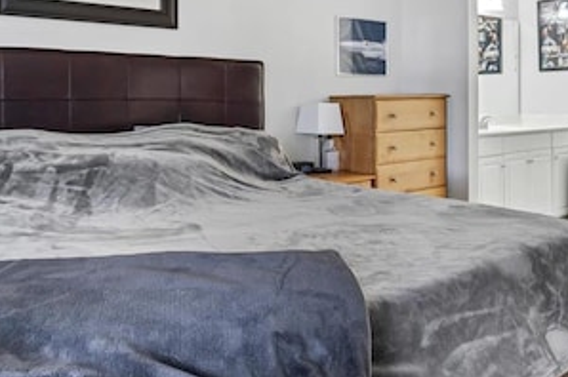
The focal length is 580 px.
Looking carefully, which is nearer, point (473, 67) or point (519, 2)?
point (473, 67)

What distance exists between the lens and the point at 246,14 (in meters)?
3.48

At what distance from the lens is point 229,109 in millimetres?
3326

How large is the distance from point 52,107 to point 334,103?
1787 millimetres

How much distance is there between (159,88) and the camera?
3066 mm

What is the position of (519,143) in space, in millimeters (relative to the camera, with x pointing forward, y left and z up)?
(4648, -1905, 373)

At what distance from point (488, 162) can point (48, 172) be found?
11.0 ft

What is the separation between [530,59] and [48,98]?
175 inches

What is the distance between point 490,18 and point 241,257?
15.7 feet

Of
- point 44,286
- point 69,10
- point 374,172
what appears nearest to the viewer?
point 44,286

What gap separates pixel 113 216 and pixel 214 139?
32.7 inches

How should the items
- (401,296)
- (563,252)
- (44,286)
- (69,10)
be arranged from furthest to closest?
1. (69,10)
2. (563,252)
3. (401,296)
4. (44,286)

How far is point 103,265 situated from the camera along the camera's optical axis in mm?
1129

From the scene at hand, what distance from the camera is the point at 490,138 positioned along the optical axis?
14.4 feet

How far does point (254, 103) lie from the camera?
11.3 feet

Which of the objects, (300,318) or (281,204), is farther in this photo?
(281,204)

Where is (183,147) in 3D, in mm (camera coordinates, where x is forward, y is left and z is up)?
(2616, 445, 192)

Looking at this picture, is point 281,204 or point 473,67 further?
point 473,67

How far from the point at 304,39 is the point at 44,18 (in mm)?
1632

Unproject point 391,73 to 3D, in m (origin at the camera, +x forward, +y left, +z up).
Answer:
(4.31, -0.81, 0.88)

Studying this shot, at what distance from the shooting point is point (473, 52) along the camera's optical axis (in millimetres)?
3936

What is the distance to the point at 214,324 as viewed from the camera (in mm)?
901

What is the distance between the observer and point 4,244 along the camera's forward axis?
1612mm
